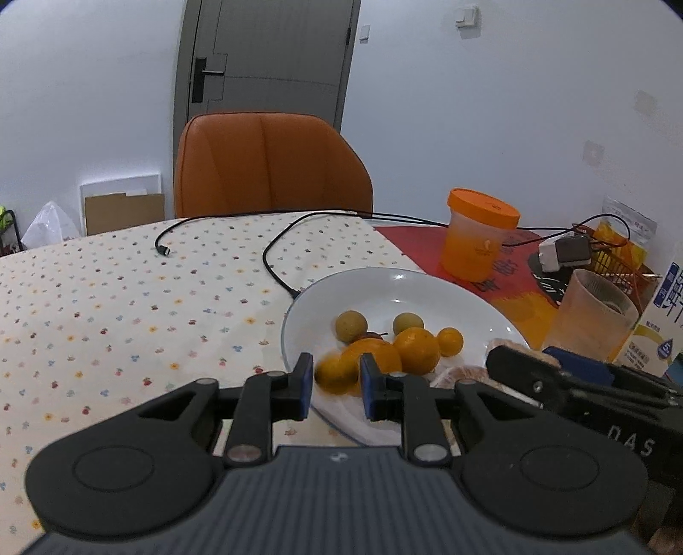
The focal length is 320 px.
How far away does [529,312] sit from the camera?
369 millimetres

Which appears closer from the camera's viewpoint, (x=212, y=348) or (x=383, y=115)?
(x=212, y=348)

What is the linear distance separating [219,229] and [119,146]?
1.316m

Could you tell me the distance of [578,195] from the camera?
0.583 metres

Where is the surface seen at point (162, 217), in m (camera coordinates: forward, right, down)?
(1.402, -0.886, -0.343)

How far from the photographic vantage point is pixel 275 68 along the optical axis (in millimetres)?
1295

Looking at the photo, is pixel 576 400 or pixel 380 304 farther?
pixel 380 304

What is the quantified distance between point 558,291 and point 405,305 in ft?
1.063

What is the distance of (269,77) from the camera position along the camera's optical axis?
1.309 meters

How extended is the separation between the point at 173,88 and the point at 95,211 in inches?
28.00

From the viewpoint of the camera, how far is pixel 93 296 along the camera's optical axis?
10.33 inches

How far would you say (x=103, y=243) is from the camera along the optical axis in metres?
0.351

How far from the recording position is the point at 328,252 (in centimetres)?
41.1

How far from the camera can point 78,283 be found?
0.274m

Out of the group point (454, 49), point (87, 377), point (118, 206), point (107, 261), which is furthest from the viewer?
point (118, 206)

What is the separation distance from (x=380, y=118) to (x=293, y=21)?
71.8cm

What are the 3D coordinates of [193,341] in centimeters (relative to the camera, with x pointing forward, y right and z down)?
(24.2, -12.1, 4.7)
